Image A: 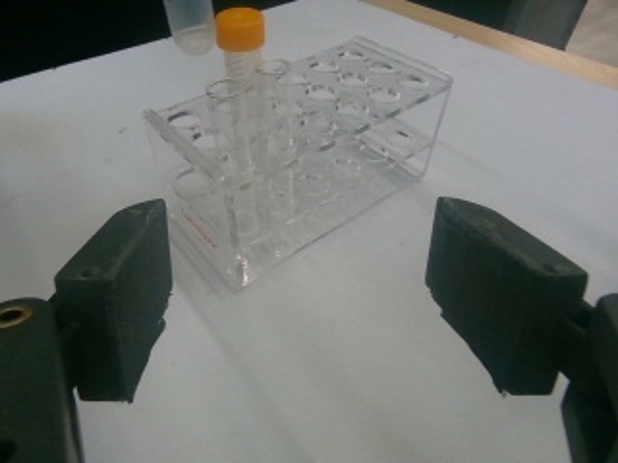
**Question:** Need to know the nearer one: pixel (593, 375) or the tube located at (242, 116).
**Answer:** pixel (593, 375)

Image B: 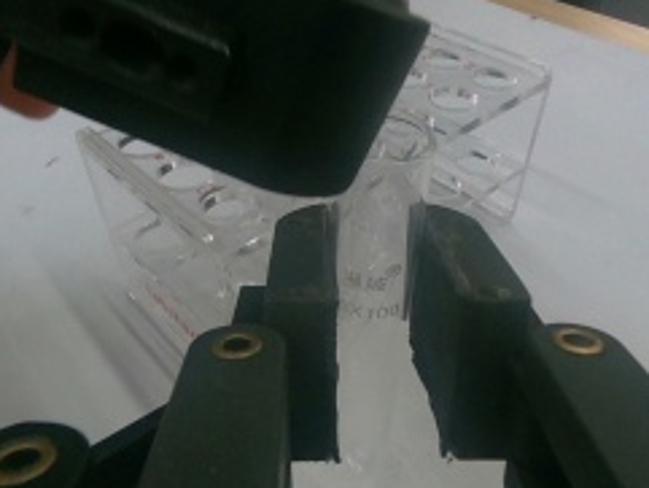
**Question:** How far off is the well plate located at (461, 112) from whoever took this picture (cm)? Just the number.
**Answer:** 20.7

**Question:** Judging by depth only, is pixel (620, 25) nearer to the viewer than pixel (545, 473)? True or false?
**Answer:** false

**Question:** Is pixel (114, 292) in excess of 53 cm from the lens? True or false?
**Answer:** false

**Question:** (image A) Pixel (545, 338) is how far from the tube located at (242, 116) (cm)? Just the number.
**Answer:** 15.2

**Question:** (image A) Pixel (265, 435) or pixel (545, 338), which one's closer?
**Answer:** pixel (545, 338)

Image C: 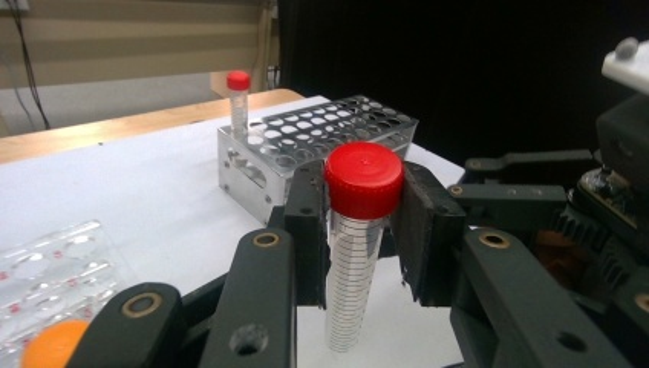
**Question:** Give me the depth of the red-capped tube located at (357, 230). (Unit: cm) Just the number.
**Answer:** 10.5

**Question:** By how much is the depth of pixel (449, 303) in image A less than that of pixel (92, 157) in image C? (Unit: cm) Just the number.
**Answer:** 29.6

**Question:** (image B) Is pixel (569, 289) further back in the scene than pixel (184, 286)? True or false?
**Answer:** true

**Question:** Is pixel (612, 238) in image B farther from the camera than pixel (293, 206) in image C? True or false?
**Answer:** true

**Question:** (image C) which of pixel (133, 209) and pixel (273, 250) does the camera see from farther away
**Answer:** pixel (133, 209)

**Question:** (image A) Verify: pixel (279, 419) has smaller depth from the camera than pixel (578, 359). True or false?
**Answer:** false

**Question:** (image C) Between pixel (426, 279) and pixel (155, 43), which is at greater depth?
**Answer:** pixel (155, 43)

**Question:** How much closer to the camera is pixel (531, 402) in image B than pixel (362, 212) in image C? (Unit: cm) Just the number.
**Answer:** 2.8

